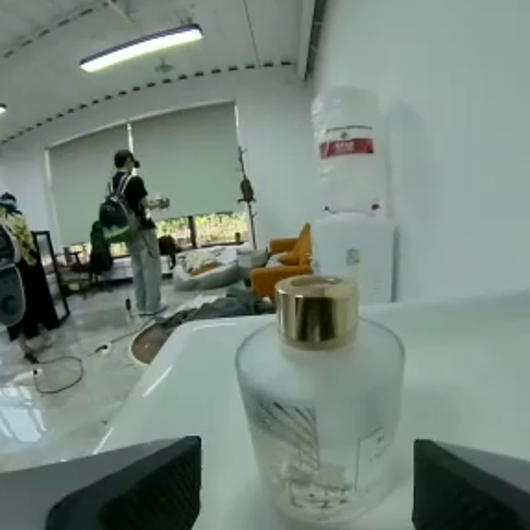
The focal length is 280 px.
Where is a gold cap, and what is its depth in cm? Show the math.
Location: (318, 307)
Edge pixels: (277, 312), (357, 312)
Size in pixels = 357 − 277 = 80 px
True size ≈ 2.8 cm
Depth = focal length × true size ÷ size in pixels = 280 × 2.8 ÷ 80 = 9.8 cm
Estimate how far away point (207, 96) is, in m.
3.315
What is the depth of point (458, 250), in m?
0.630
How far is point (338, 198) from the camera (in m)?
1.026
